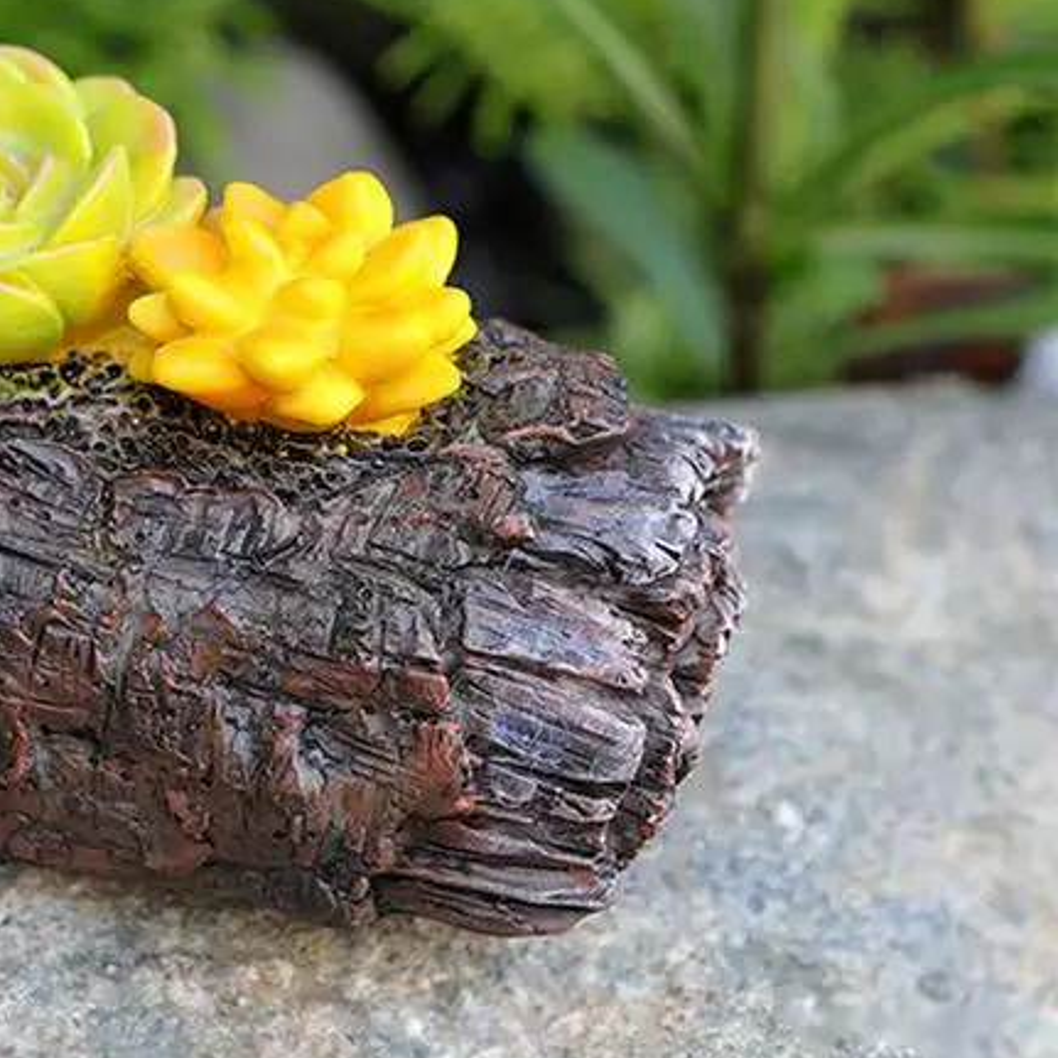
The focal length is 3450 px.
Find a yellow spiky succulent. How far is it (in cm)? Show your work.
Position in the image: (300, 308)
Opposite edges: (131, 303), (470, 315)
Apparent size = √((470 - 131)² + (315 - 303)²) = 339 px
Real size ≈ 2.8 cm
Depth = focal length · real size / apparent size = 3450 · 2.8 / 339 = 28.5 cm
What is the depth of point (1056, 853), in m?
0.310
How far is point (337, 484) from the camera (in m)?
0.285
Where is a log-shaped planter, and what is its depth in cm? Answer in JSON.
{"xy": [94, 595], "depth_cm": 28.2}
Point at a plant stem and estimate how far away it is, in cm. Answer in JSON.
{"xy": [769, 8], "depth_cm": 38.0}
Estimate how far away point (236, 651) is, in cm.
27.9
